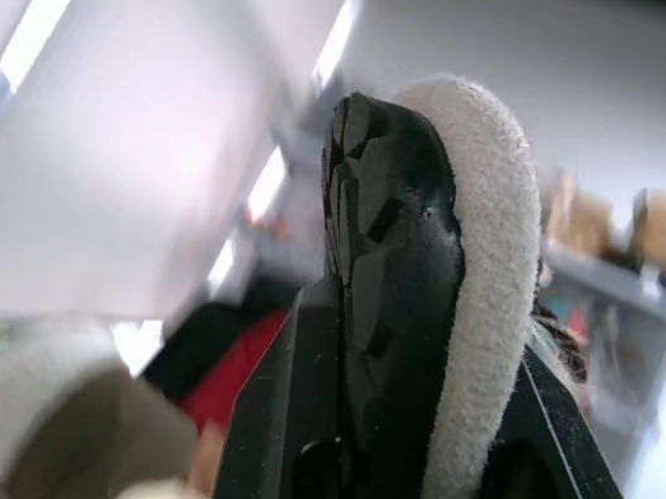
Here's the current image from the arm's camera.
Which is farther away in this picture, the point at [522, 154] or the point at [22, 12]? The farther one is the point at [22, 12].
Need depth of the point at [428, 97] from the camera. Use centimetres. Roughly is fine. I'd say 7 centimeters.
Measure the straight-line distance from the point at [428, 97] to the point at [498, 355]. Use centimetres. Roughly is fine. Around 4 centimeters.
